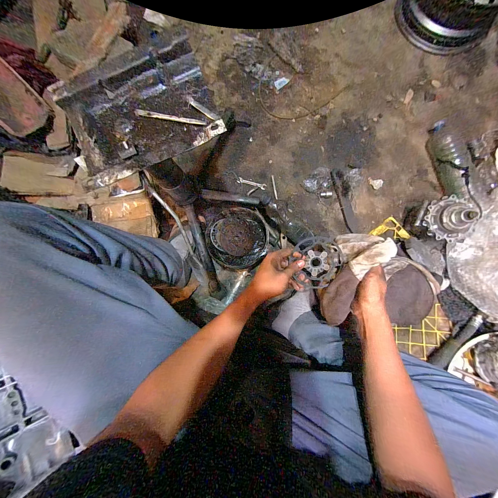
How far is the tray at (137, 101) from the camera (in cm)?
32.5
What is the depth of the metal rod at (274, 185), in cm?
74.6
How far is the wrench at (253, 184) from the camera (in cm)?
75.6
